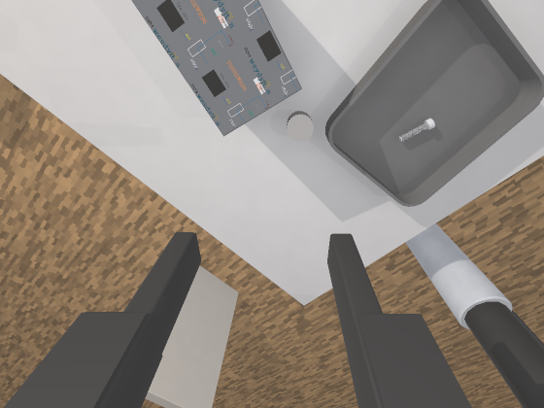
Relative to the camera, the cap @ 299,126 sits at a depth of 29 centimeters.
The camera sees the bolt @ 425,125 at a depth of 29 centimeters.
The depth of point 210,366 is 131 centimeters.
